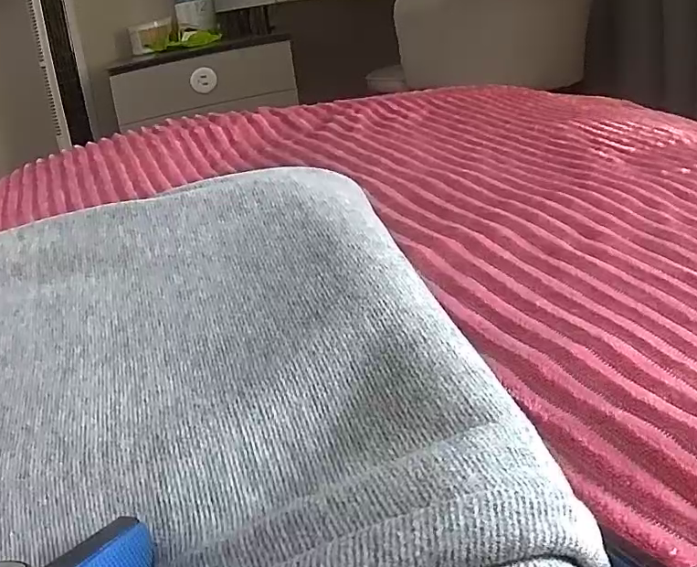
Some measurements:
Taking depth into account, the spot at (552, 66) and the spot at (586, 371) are 1266 mm apart.
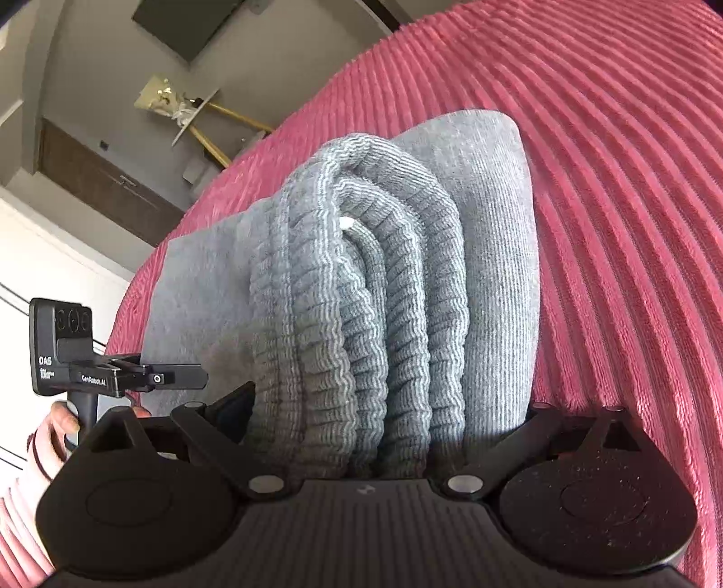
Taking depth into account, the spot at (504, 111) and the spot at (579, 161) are 72 mm apart.
